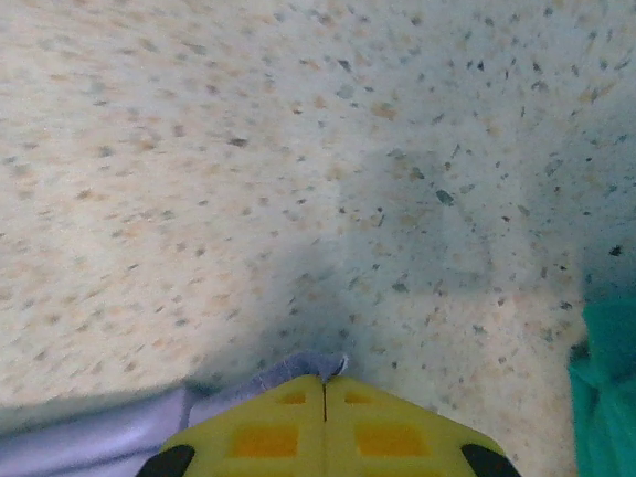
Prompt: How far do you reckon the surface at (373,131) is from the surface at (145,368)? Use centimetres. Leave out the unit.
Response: 9.5

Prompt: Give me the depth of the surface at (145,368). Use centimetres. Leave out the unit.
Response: 12.8

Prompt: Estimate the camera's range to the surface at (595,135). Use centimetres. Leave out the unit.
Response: 10.4

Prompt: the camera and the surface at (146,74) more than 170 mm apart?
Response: No

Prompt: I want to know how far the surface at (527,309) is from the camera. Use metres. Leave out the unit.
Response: 0.110

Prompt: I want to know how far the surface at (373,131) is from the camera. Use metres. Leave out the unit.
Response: 0.112

